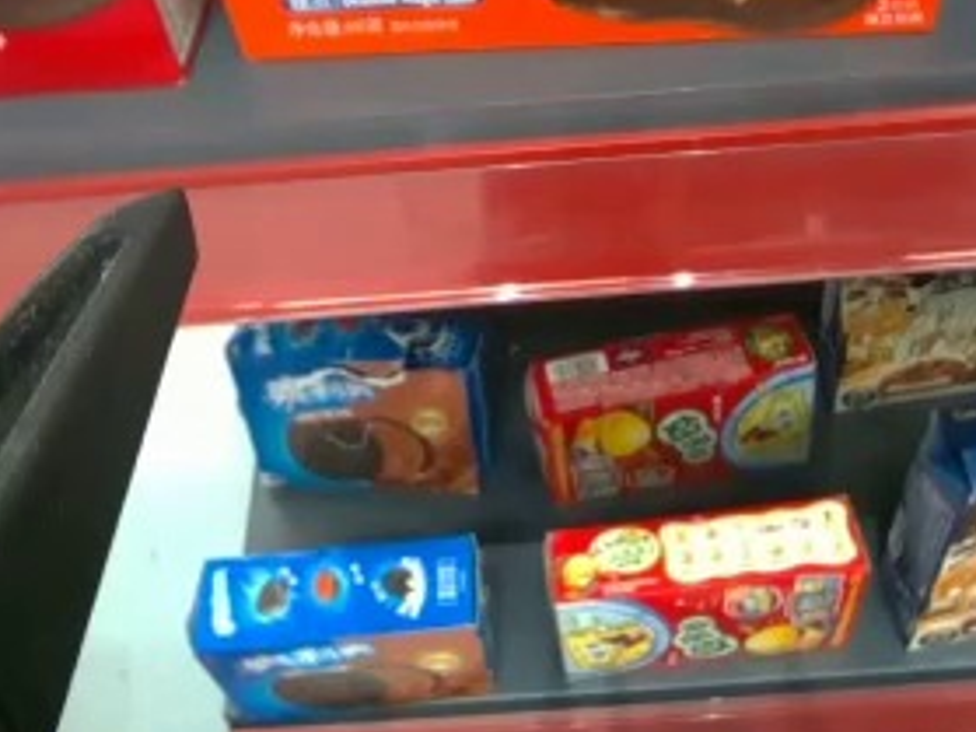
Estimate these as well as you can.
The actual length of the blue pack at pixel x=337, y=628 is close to 12.2 cm.
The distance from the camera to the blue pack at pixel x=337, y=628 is 46.7 cm.
